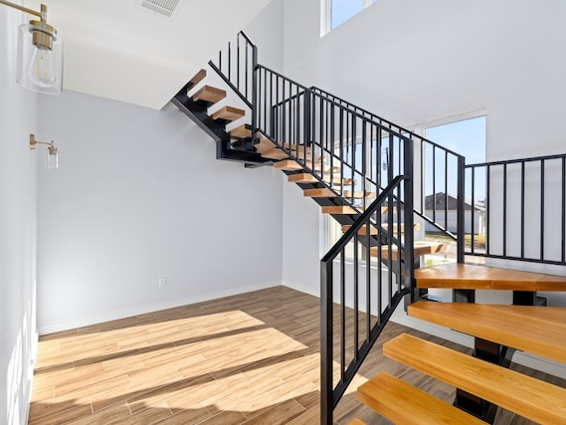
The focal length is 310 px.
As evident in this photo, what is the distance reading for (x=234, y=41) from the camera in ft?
15.5

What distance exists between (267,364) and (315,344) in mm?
605

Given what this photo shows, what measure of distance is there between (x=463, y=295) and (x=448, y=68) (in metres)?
2.41

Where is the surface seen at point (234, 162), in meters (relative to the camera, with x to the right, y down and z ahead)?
(-0.77, -0.78, 4.80)

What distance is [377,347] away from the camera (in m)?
3.04

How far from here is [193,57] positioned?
2588 millimetres

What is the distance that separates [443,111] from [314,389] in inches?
117

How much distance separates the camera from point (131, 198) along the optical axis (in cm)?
389

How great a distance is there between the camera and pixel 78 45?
7.71ft

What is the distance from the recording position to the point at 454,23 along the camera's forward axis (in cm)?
319

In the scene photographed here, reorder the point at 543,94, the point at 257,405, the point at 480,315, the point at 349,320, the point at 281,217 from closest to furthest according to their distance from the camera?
the point at 480,315 < the point at 257,405 < the point at 543,94 < the point at 349,320 < the point at 281,217

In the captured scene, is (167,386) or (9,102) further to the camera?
(167,386)

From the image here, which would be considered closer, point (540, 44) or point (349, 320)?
point (540, 44)

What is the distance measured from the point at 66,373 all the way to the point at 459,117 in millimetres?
4367

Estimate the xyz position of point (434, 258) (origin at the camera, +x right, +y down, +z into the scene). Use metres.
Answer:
(1.71, 0.52, 3.45)

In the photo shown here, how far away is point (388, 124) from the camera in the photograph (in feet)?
11.3

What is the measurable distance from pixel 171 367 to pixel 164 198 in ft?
7.28

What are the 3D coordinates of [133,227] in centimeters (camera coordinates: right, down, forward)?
(-190, 19, 391)

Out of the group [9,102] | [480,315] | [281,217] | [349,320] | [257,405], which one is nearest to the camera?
[9,102]

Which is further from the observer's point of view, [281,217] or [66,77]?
[281,217]

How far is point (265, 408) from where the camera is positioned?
214cm

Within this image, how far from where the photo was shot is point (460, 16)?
10.3 ft

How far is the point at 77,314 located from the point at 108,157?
1.86m
